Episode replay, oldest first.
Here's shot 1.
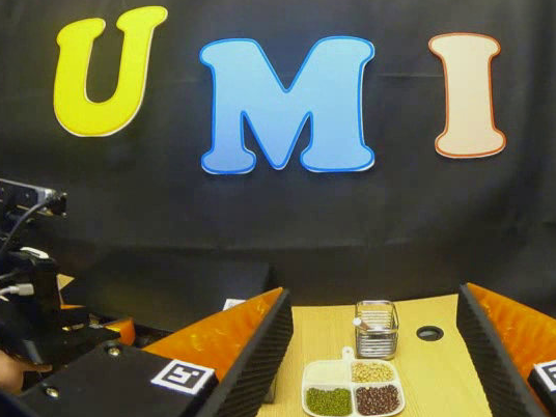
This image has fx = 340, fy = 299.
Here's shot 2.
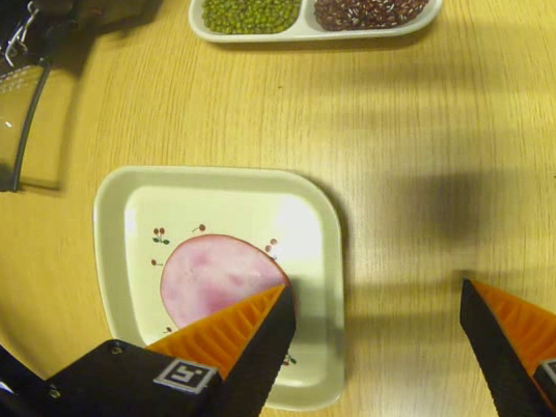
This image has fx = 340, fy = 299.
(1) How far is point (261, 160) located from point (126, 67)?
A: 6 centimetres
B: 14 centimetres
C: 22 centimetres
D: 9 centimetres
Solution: B: 14 centimetres
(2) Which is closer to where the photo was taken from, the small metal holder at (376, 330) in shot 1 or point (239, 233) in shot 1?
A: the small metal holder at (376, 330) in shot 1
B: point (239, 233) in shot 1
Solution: A: the small metal holder at (376, 330) in shot 1
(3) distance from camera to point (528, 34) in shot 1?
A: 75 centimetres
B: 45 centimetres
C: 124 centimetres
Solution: B: 45 centimetres
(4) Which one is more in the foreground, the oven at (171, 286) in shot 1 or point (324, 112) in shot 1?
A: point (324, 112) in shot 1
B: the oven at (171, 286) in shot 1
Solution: A: point (324, 112) in shot 1
